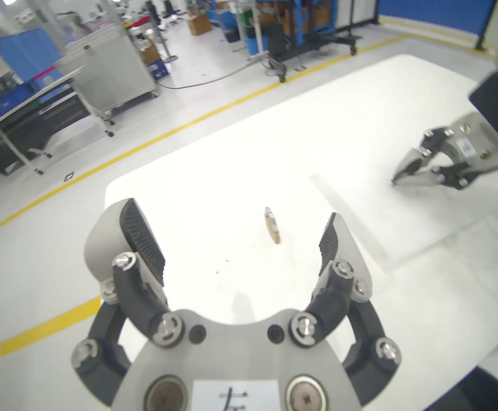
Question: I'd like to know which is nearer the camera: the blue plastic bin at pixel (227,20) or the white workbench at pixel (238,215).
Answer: The white workbench

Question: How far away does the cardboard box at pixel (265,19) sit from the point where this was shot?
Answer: Approximately 241.9 centimetres

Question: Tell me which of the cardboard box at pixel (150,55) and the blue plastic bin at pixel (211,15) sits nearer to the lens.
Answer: The cardboard box

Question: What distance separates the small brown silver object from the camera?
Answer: Approximately 26.7 centimetres

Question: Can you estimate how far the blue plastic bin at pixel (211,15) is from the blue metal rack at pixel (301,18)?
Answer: Approximately 370.8 centimetres

